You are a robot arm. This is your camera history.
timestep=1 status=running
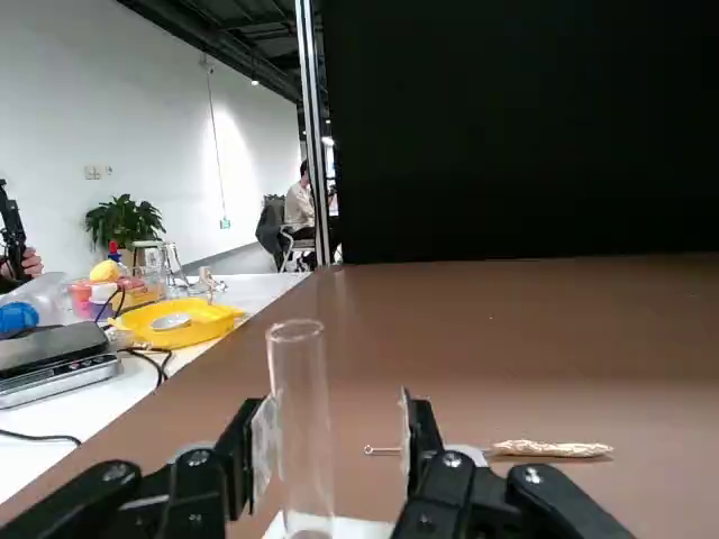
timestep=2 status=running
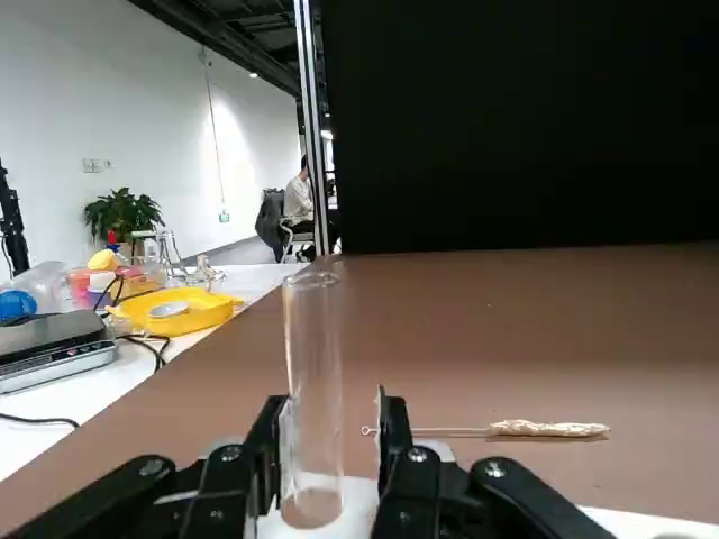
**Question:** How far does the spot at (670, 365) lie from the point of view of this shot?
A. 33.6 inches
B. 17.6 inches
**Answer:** B.

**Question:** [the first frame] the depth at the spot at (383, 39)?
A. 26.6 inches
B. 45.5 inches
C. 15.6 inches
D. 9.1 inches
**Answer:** B.

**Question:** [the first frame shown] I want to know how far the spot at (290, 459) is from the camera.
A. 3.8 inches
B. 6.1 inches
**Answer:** B.

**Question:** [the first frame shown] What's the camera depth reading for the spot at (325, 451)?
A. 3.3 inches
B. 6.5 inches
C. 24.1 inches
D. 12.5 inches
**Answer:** B.

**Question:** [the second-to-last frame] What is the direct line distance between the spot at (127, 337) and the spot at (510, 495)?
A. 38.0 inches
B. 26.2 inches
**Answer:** B.

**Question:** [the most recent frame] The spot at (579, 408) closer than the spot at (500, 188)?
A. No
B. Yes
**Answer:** B.

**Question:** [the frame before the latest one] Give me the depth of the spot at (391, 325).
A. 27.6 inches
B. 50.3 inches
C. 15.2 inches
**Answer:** A.

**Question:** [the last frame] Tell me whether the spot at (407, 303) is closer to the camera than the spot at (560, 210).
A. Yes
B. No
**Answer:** A.

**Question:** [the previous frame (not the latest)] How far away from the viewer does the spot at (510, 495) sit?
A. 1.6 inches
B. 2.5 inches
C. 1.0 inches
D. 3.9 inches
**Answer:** D.

